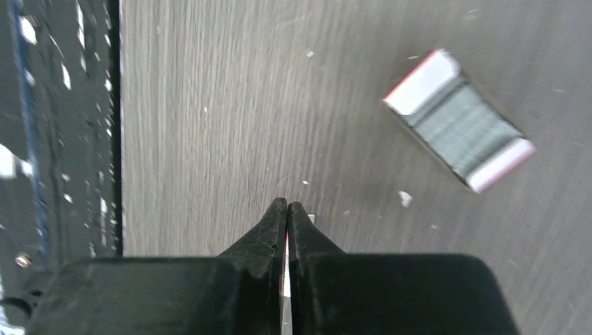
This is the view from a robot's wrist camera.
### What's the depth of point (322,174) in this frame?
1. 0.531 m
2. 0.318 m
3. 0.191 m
3. 0.191 m

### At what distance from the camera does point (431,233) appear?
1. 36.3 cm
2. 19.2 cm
2. 19.2 cm

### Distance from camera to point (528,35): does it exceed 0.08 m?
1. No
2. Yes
2. Yes

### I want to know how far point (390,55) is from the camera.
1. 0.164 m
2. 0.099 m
1. 0.164 m

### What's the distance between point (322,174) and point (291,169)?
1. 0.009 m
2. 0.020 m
2. 0.020 m

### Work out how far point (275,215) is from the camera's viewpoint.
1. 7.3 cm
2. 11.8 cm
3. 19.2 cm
2. 11.8 cm

